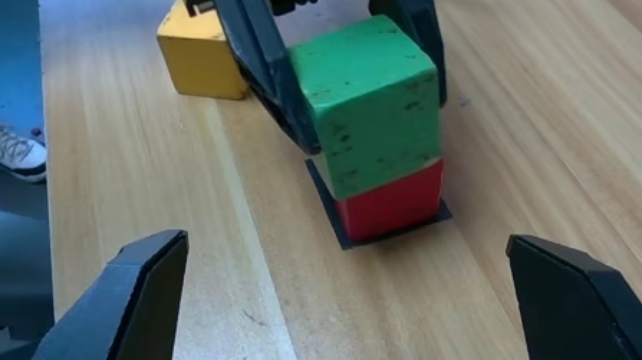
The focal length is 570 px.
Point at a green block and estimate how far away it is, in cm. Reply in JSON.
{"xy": [368, 81], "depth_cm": 17.5}
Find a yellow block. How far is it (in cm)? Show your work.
Pixel: (201, 66)
Opposite edges: (175, 2), (215, 97)
Span in pixels = √((215 - 175)² + (97 - 2)²) = 103 px
Real span ≈ 5.2 cm
Distance = focal length × real span / span in pixels = 570 × 5.2 / 103 = 28.8 cm
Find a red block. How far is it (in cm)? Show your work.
Pixel: (405, 202)
Opposite edges: (343, 226), (440, 186)
Span in pixels = √((440 - 343)² + (226 - 186)²) = 105 px
Real span ≈ 4.2 cm
Distance = focal length × real span / span in pixels = 570 × 4.2 / 105 = 22.8 cm
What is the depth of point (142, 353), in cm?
9.4
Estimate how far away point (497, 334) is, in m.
0.210
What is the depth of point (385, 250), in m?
0.239
